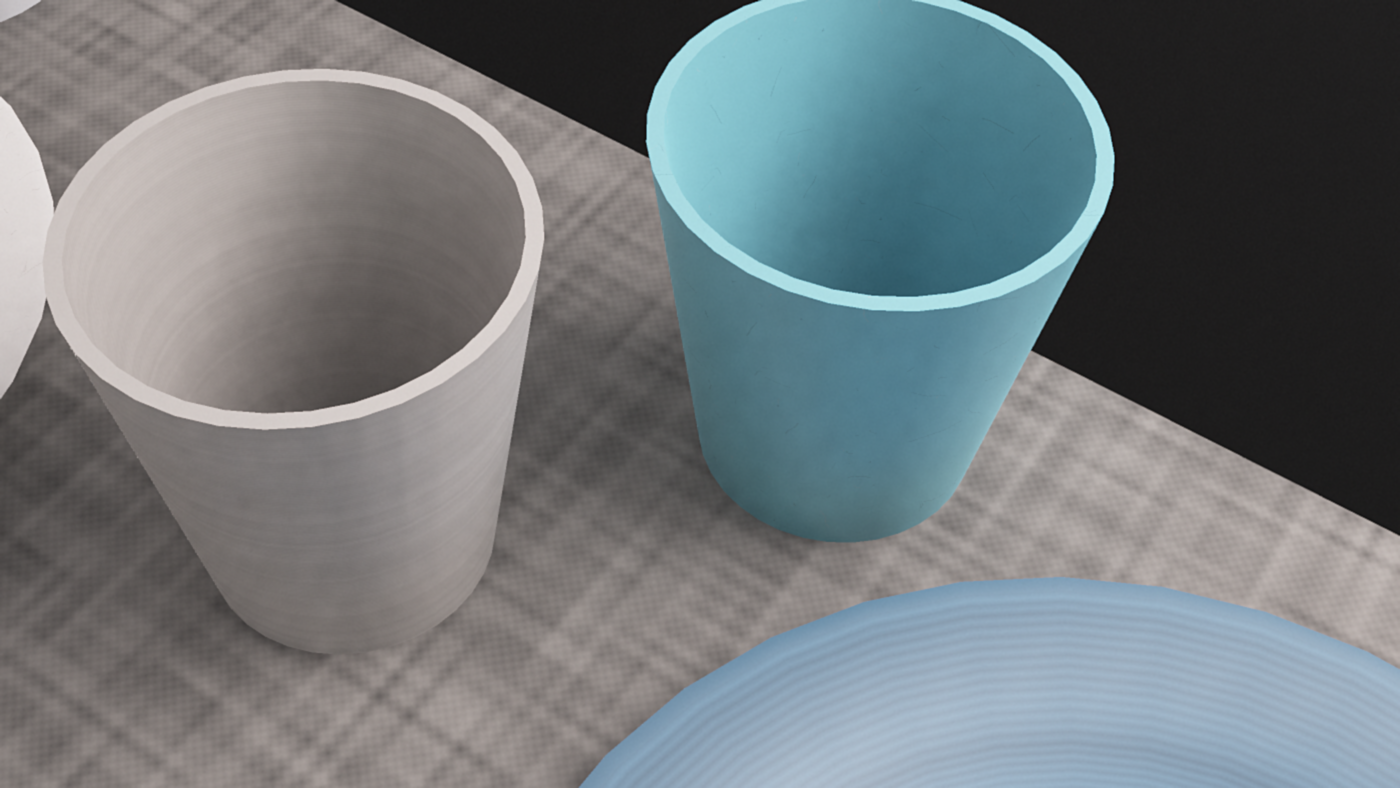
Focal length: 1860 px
Judging from the image, how far is the cup at x=305, y=308 from pixel x=460, y=443?
a) 0.133 metres
b) 0.070 metres
-> b
How far from the camera would you say pixel x=1390, y=787 is?
a) 0.642 metres
b) 0.170 metres
c) 0.330 metres
-> c
what is distance of pixel x=164, y=137 to the camera
a) 0.322 metres
b) 0.655 metres
c) 0.459 metres
-> a
Give me the depth of the cup at x=305, y=308.
a) 0.039 metres
b) 0.081 metres
c) 0.171 metres
d) 0.361 metres
-> d
How far is pixel x=325, y=415 from where the picture was taken?
a) 0.281 metres
b) 0.675 metres
c) 0.435 metres
d) 1.046 metres
-> a
Can you tell me whether pixel x=460, y=443 or pixel x=1093, y=346 is closer to the camera?
a) pixel x=460, y=443
b) pixel x=1093, y=346
-> a
